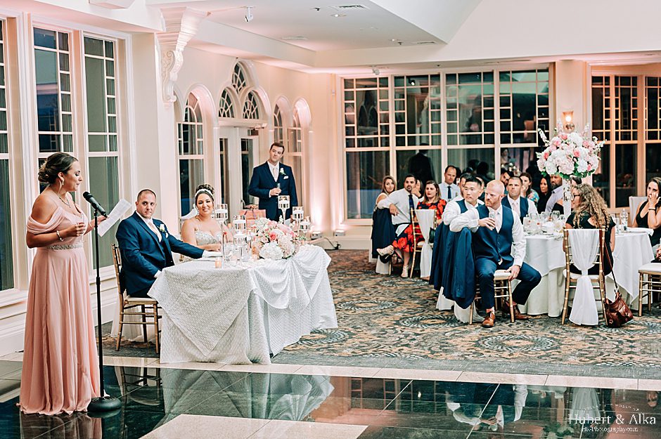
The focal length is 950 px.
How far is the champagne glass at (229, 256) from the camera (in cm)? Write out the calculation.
Endpoints: (228, 242), (229, 266)
Actual span: about 19.1 cm
Span in pixels = sqrt((229 - 228)^2 + (266 - 242)^2) = 24 px
Distance from the camera = focal length * actual span / span in pixels = 950 * 19.1 / 24 = 756.0 cm
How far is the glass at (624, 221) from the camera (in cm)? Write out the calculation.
Endpoints: (624, 209), (624, 230)
Actual span: about 22.3 cm
Span in pixels = 230 - 209 = 21 px
Distance from the camera = focal length * actual span / span in pixels = 950 * 22.3 / 21 = 1008.8 cm
